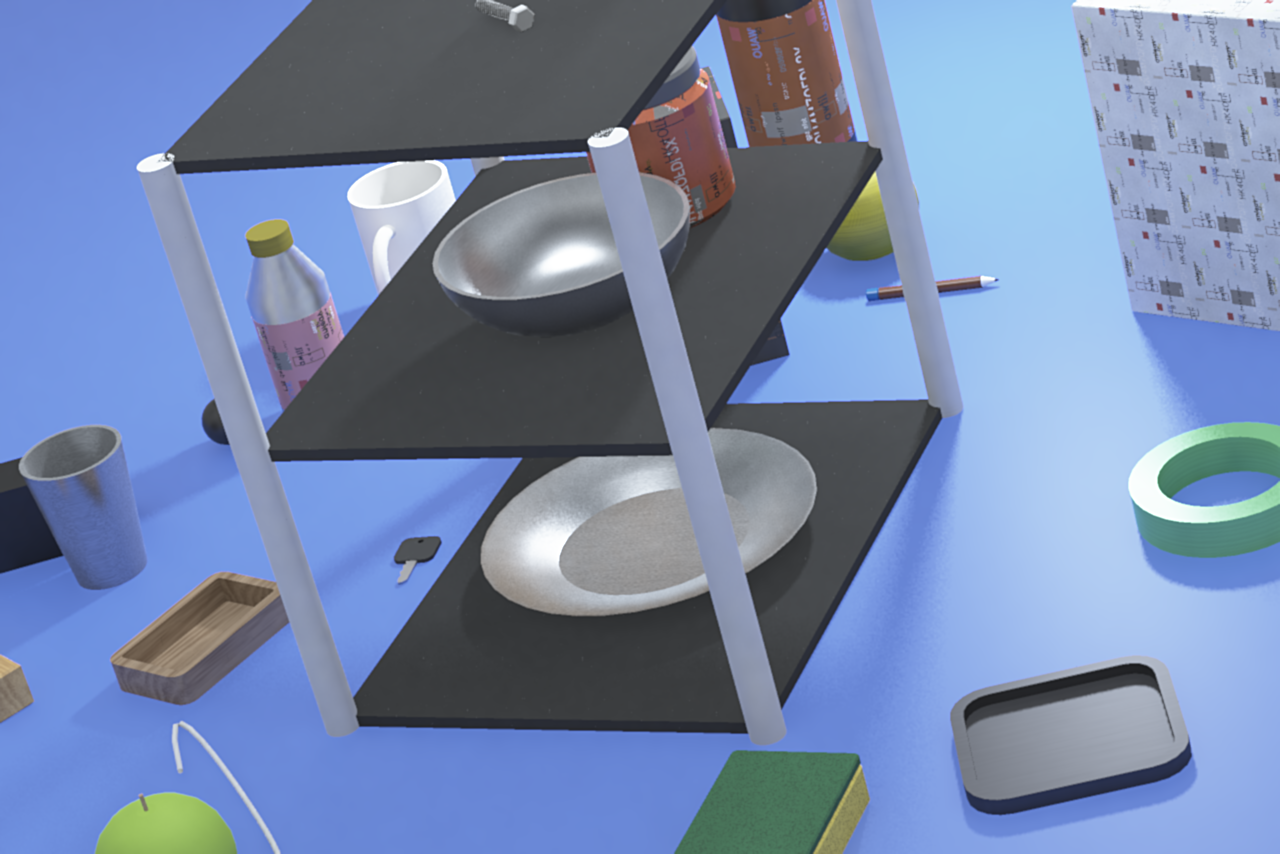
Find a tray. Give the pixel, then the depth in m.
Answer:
(1069, 735), 1.994 m

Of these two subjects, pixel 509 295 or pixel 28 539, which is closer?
pixel 509 295

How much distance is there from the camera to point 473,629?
222.8 cm

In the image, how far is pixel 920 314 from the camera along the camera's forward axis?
7.529ft

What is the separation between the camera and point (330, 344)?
8.191 feet

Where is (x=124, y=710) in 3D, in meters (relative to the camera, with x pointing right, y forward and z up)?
(-0.312, 2.259, -0.172)

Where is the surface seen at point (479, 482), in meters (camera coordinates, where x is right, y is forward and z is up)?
(-0.103, 2.401, -0.036)

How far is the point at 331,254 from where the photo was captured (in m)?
2.761

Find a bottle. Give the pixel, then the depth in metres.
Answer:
(289,308), 2.473 metres

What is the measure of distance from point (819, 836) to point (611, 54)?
0.428 m

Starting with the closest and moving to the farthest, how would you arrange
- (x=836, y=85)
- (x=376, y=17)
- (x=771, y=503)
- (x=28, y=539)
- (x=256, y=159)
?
(x=256, y=159) < (x=376, y=17) < (x=771, y=503) < (x=28, y=539) < (x=836, y=85)

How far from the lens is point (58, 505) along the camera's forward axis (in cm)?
236.0

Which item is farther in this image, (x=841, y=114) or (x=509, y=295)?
(x=841, y=114)

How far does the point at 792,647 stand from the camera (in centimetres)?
212.6

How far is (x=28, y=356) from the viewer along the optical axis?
8.964 feet

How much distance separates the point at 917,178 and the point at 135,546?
2.053 feet

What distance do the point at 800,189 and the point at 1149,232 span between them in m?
0.260

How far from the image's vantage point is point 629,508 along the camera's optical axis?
230.1cm

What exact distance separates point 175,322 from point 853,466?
25.50 inches
